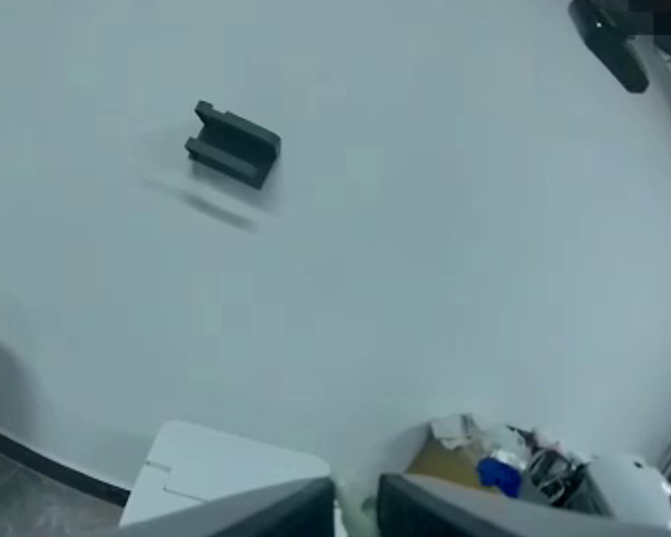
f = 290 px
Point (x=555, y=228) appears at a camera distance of 30 inches.
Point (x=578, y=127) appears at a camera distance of 29 inches.
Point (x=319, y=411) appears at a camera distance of 28 inches.
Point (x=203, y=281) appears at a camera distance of 25 inches.
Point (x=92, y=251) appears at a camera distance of 23 inches.
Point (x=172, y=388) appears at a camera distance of 25 inches.
